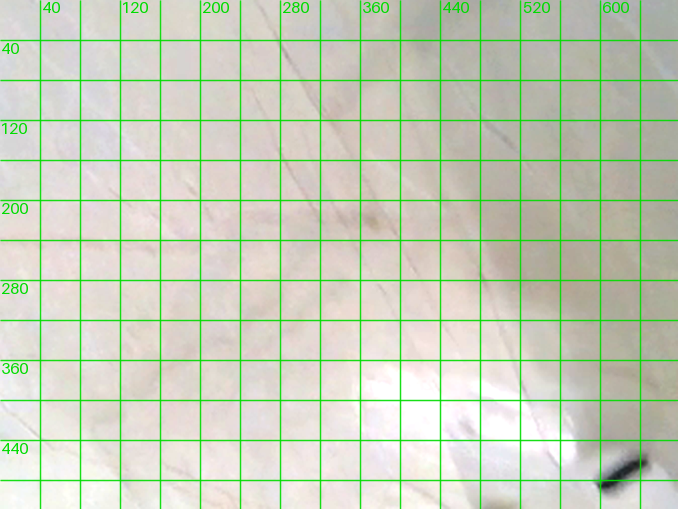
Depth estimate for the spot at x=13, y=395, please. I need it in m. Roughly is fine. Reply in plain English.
The depth of the spot at x=13, y=395 is 0.18 meters.
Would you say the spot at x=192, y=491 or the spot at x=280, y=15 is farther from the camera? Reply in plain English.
Ranking the spot at x=192, y=491 and the spot at x=280, y=15 by depth, the farther comes out as the spot at x=192, y=491.
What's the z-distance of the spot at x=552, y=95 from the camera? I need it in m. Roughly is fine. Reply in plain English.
The camera sees the spot at x=552, y=95 at a depth of 0.10 meters.
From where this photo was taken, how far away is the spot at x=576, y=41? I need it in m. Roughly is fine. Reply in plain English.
The estimated depth of the spot at x=576, y=41 from the camera is 0.10 meters.
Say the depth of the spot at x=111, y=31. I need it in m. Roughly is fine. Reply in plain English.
The spot at x=111, y=31 lies at roughly 0.14 meters from the camera.
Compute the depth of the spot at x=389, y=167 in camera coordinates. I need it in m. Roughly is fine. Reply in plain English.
The spot at x=389, y=167 lies at roughly 0.12 meters from the camera.
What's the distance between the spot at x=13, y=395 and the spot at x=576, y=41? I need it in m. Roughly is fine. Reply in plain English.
As the crow flies, the spot at x=13, y=395 to the spot at x=576, y=41 is 0.15 meters.
